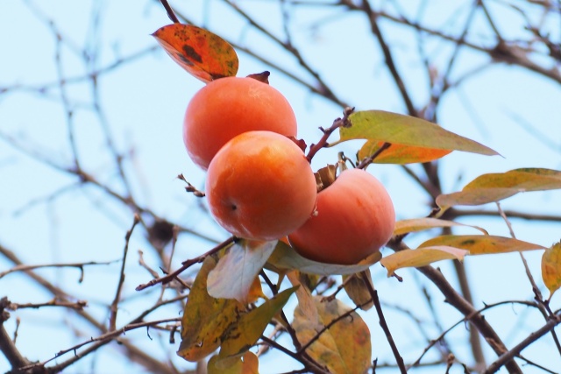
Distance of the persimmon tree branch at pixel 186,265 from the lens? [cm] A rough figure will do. 65
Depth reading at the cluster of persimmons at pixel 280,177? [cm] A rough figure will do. 58
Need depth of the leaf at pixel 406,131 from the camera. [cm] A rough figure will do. 62
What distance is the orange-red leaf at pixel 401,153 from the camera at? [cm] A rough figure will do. 70
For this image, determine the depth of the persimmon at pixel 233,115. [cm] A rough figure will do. 62
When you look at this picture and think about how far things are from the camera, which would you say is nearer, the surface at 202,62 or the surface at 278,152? surface at 278,152
